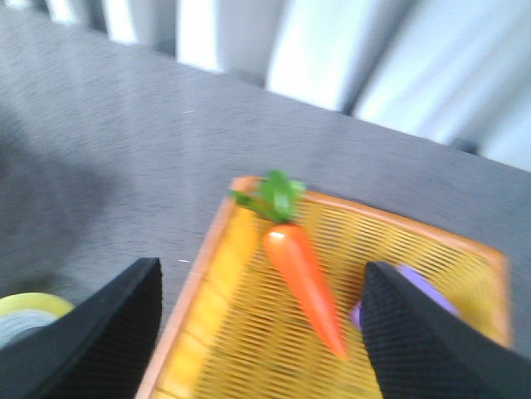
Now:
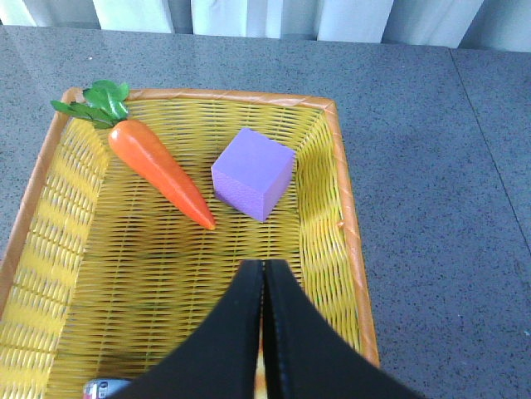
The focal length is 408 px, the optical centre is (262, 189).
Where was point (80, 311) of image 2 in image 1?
out of view
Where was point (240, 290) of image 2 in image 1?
on the gripper
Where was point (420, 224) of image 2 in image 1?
out of view
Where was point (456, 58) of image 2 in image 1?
out of view
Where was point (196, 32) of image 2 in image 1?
[350, 114]
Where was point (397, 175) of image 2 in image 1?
out of view
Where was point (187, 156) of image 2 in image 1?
[326, 262]
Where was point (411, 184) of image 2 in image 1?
out of view
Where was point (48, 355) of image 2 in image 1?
out of view
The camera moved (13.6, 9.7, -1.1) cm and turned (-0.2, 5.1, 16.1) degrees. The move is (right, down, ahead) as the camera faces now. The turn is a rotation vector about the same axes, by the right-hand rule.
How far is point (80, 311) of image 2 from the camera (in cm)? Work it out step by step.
Match in image 1: out of view, so can't triangulate
Depth by eye: about 36.9 cm
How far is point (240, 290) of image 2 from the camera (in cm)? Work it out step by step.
Match in image 1: it moves with the camera, so can't triangulate
Depth by eye: about 9.2 cm
